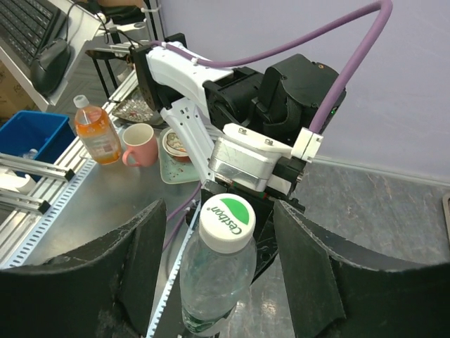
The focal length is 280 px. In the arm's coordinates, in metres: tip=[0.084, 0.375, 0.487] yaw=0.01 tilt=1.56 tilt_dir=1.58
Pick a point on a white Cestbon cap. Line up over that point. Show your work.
White Cestbon cap: pixel (227, 215)
Where the gripper would land: (220, 214)
Offset right in the image ≈ 0.004 m
Offset up in the image ≈ 0.000 m
Image right, in the arm's axes = (cos(yaw), sin(yaw)) = (cos(0.01), sin(0.01)) = (1.000, 0.010)
Image up, in the arm's axes = (-sin(yaw), cos(yaw)) = (-0.010, 1.000)
Move = offset right · image right + offset up · image up = 0.004 · (1.000, 0.010) + 0.000 · (-0.010, 1.000) = (0.004, 0.000) m
Target = tip + move = (0.084, 0.375) + (0.004, 0.000) = (0.088, 0.375) m
Length of the move = √(0.004² + 0.000²) = 0.004 m
Lined up to begin with (within 0.02 m)? 0.004 < 0.02, so yes
